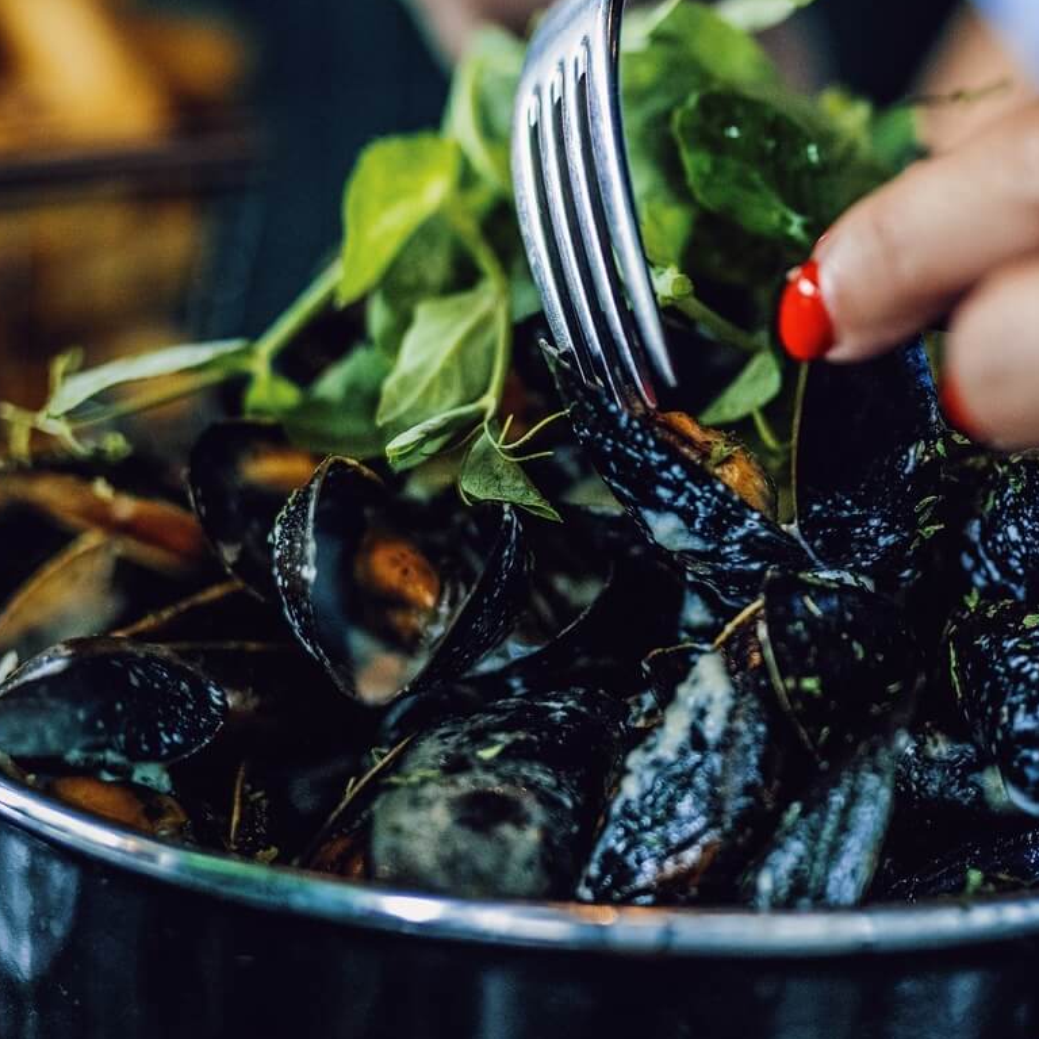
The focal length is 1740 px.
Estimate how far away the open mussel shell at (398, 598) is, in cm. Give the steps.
Edges: (273, 582), (529, 582)
Real size ≈ 6.0 cm
Size in the image = 529 - 273 = 256 px
Depth = focal length × real size / size in the image = 1740 × 6.0 / 256 = 40.8 cm
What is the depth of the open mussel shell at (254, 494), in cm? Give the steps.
Edges: (279, 426), (233, 576)
Real size ≈ 4.1 cm
Size in the image = √((279 - 233)² + (576 - 426)²) = 157 px
Depth = focal length × real size / size in the image = 1740 × 4.1 / 157 = 45.4 cm
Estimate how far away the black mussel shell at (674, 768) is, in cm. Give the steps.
Edges: (751, 673), (585, 901)
Real size ≈ 6.0 cm
Size in the image = √((751 - 585)² + (901 - 673)²) = 282 px
Depth = focal length × real size / size in the image = 1740 × 6.0 / 282 = 37.0 cm
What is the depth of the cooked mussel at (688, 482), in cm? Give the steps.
Edges: (547, 354), (783, 572)
Real size ≈ 7.4 cm
Size in the image = √((783 - 547)² + (572 - 354)²) = 321 px
Depth = focal length × real size / size in the image = 1740 × 7.4 / 321 = 40.1 cm
